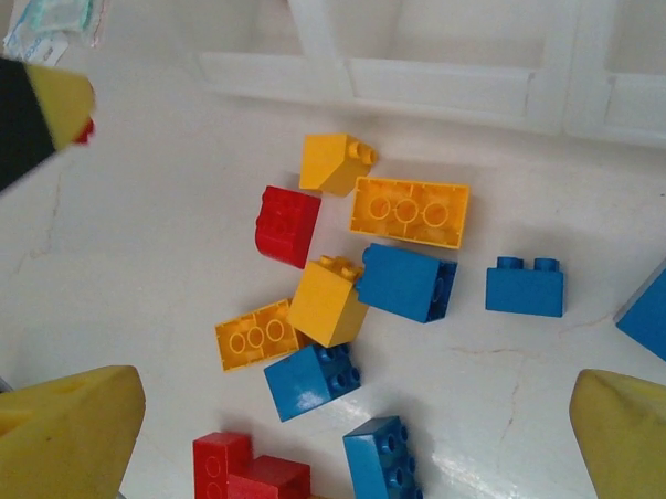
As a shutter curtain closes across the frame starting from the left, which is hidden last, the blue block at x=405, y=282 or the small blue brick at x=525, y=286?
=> The small blue brick
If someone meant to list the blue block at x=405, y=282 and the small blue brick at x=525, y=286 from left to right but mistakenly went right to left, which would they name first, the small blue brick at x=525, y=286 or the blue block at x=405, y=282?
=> The small blue brick
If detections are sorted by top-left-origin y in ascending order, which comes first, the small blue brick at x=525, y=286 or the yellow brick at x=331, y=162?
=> The yellow brick
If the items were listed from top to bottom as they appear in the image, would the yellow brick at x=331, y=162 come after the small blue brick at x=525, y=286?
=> No
